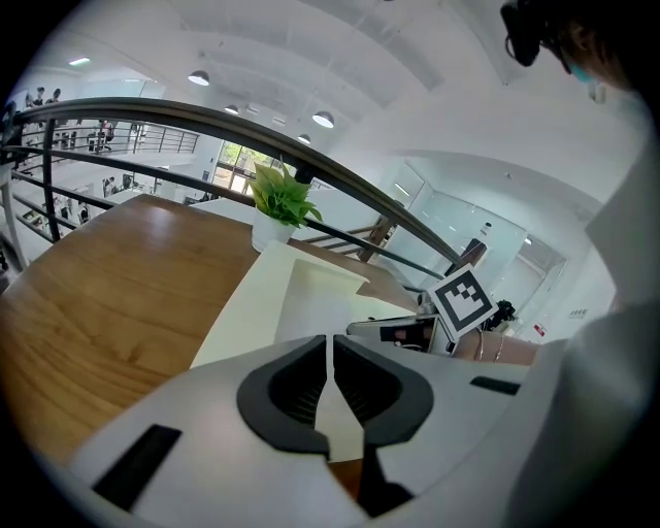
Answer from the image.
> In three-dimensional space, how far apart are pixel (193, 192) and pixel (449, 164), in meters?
6.095 m
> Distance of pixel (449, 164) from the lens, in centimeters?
252.2 cm
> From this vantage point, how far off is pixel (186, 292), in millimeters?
184 mm
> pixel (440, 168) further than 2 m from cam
Yep
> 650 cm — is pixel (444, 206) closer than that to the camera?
Yep
